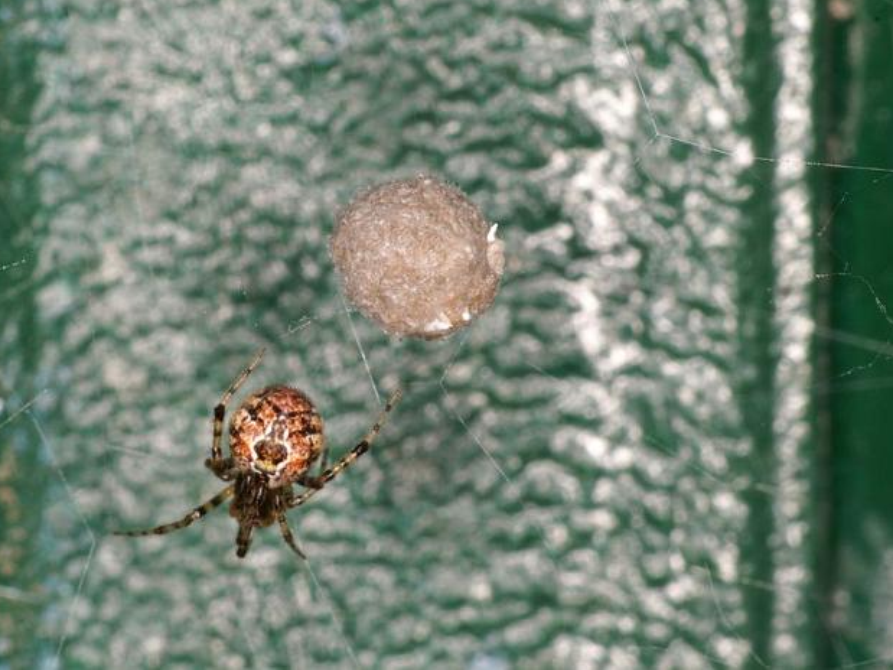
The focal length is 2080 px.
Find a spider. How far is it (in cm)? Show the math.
Position in the image: (269, 458)
Edges: (124, 536), (398, 392)
Size in the image = √((398 - 124)² + (536 - 392)²) = 310 px
Physical size ≈ 1.4 cm
Distance = focal length · physical size / size in the image = 2080 · 1.4 / 310 = 9.4 cm
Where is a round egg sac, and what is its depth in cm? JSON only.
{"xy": [417, 257], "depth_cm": 8.7}
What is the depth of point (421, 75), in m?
0.10
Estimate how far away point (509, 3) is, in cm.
10.1
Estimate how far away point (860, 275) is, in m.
0.10
